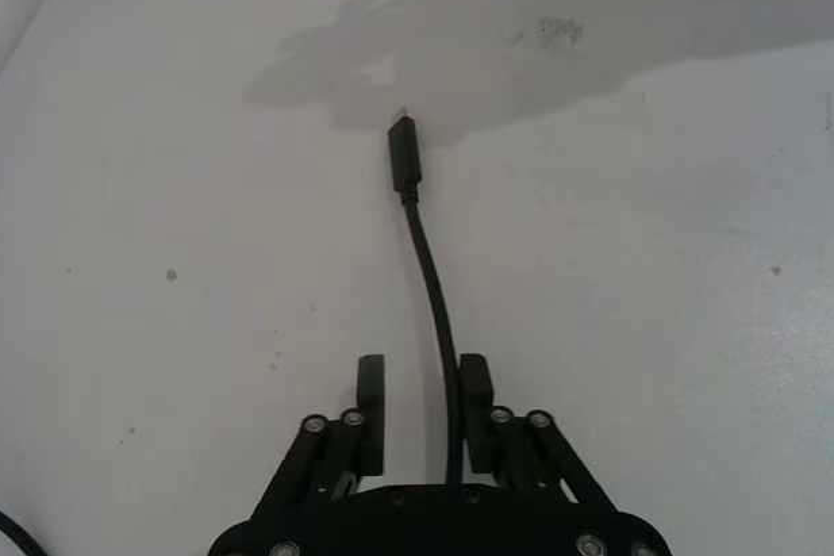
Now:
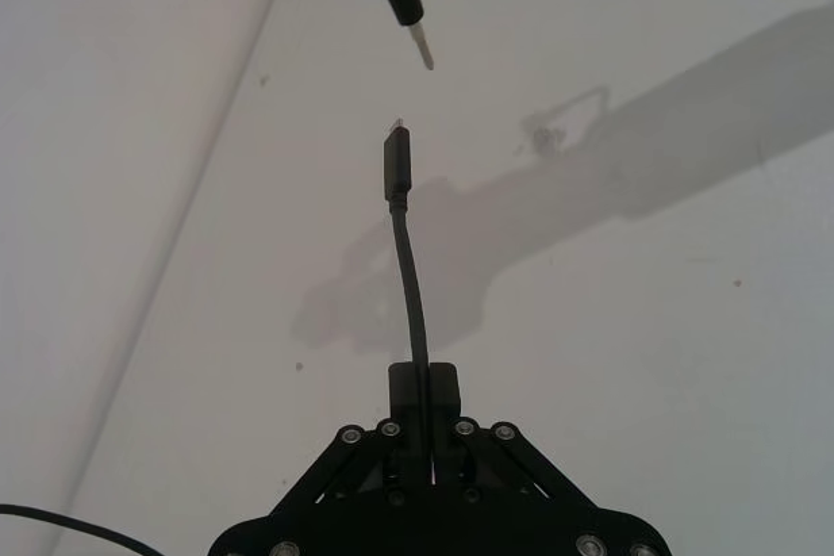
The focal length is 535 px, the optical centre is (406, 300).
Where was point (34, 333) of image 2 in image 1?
out of view
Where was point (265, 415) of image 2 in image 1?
[117, 327]
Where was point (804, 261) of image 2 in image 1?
out of view
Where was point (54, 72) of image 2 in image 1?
out of view
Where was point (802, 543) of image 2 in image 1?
out of view
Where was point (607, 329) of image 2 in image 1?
[604, 291]
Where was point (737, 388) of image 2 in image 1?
[755, 395]
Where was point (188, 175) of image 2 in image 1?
out of view
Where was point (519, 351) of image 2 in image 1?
[486, 299]
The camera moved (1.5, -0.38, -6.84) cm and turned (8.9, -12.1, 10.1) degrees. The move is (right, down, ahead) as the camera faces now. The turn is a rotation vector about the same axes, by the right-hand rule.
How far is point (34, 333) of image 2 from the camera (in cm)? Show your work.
In image 1: out of view, so can't triangulate
Estimated depth ~ 34.8 cm
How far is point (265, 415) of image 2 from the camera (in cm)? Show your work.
In image 1: (117, 327)
Lens distortion: small
Without the rotation = (117, 327) rotated by (-8.9, 12.1, -10.1) degrees = (260, 444)
Shift in y = 444 - 415 = 29 px
Pixels from centre = 444 - 300 = 144 px
Depth = (focal length * move down - pixels from centre * move ahead) / shift = (535 * (-0.38) - 144 * (-6.84)) / 29 = (-203.3 - (-984.96)) / 29 = 781.66 / 29 = 27.0 cm
